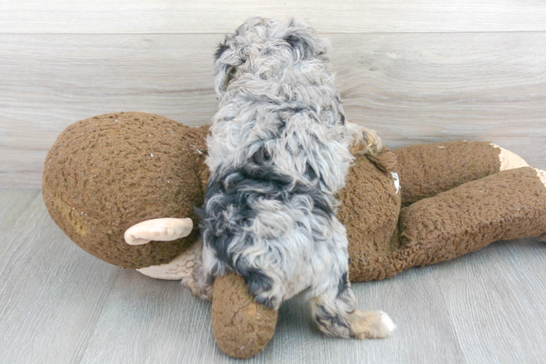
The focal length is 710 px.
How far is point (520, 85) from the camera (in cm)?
86.5
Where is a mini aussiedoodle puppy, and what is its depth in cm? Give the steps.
Pixel: (281, 176)
Edge pixels: (259, 17), (325, 332)
Size in pixels = √((325 − 259)² + (332 − 17)²) = 322 px
Real size ≈ 30.1 cm
Depth = focal length × real size ÷ size in pixels = 710 × 30.1 ÷ 322 = 66.4 cm
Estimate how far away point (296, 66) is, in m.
0.698
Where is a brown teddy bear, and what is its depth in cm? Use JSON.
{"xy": [170, 178], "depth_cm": 69.1}
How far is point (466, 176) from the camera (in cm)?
83.4
